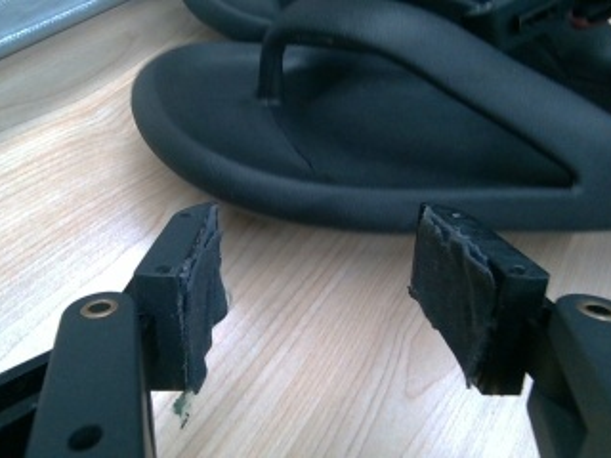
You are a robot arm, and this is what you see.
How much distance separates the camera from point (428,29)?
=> It's about 15.1 cm away.
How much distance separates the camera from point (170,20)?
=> It's about 23.8 cm away.
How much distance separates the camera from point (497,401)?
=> It's about 18.5 cm away.
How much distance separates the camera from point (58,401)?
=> It's about 5.1 cm away.
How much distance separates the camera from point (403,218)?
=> It's about 15.7 cm away.
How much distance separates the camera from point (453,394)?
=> It's about 18.1 cm away.
